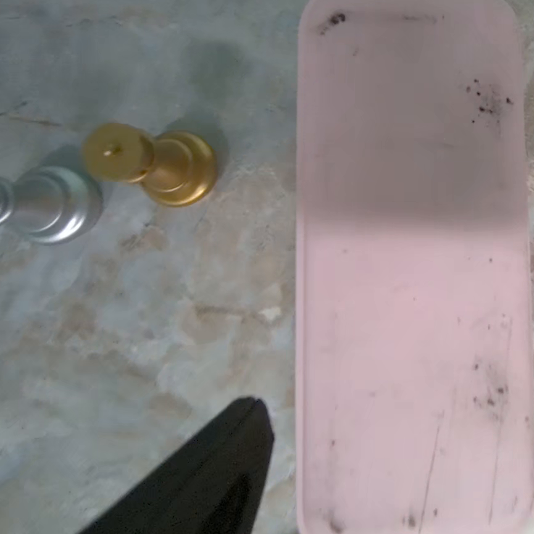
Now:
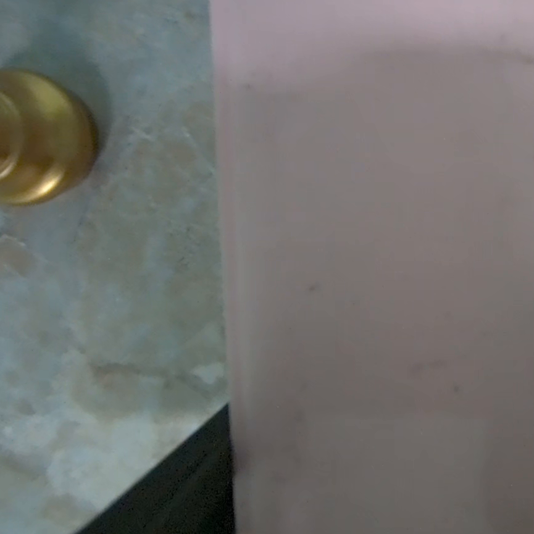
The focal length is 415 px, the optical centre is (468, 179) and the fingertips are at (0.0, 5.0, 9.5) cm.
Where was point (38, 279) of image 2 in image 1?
[169, 253]
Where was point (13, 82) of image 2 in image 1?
[184, 137]
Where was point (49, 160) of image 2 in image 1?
[197, 181]
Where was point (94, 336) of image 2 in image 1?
[200, 289]
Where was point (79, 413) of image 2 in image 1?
[184, 338]
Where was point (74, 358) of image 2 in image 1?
[185, 303]
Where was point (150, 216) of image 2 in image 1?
[244, 218]
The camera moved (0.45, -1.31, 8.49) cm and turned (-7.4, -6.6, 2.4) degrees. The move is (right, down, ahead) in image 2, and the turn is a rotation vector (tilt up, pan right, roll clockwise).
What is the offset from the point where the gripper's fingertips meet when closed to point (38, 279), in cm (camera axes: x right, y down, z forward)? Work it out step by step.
Match in image 1: (169, 253)
Lens distortion: small
With the camera's turn undone = (169, 253) rotated by (7.4, 6.6, -2.4) degrees = (242, 206)
Shift in x = 242 - 38 = 204 px
Pixels from centre = 242 - 468 = -226 px
Depth = (focal length * move right - pixels from centre * move ahead) / shift = (415 * 0.45 - (-226) * 8.49) / 204 = (186.75 - (-1918.74)) / 204 = 2105.49 / 204 = 10.3 cm
Right of the camera ≈ -10.7 cm
Down from the camera ≈ 2.3 cm
Offset = (right, down, depth) - fingertips = (-10.7, 2.3, 10.3) - (0.0, 5.0, 9.5) = (-10.7, -2.7, 0.8) cm
Would closing now pinch that exact spot? no
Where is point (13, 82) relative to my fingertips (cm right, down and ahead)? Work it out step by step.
Match in image 1: (184, 137)
Lens distortion: small
With the camera's turn undone = (184, 137) rotated by (7.4, 6.6, -2.4) degrees = (242, 97)
Shift in x = 242 - 13 = 229 px
Pixels from centre = 242 - 468 = -226 px
Depth = (focal length * move right - pixels from centre * move ahead) / shift = (415 * 0.45 - (-226) * 8.49) / 229 = (186.75 - (-1918.74)) / 229 = 2105.49 / 229 = 9.2 cm
Right of the camera ≈ -10.1 cm
Down from the camera ≈ -2.0 cm
Offset = (right, down, depth) - fingertips = (-10.1, -2.0, 9.2) - (0.0, 5.0, 9.5) = (-10.1, -7.0, -0.3) cm
Would closing now pinch that exact spot? no
